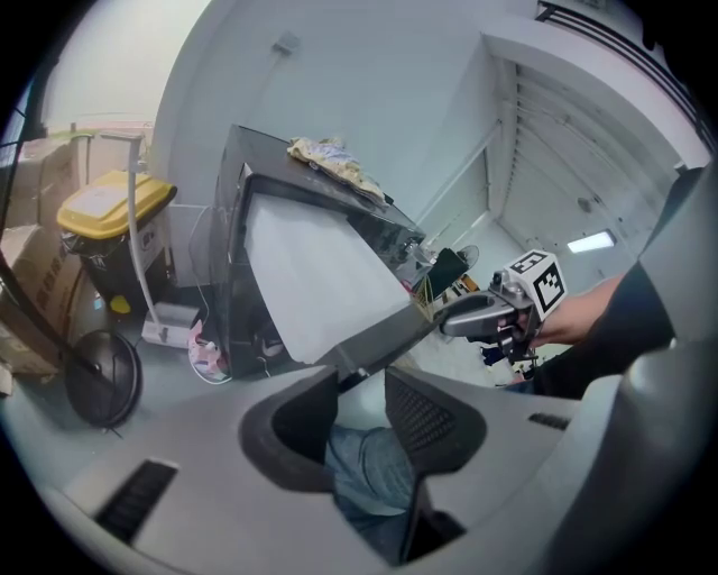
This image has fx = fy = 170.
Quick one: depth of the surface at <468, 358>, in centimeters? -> 252cm
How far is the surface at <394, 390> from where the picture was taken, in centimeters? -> 9cm
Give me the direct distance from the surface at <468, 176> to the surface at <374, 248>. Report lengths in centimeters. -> 289cm
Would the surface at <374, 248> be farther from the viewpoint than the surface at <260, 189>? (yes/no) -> Yes
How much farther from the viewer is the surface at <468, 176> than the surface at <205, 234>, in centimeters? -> 153cm
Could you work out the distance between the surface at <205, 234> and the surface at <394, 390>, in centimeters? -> 90cm
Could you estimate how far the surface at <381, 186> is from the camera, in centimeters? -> 124cm
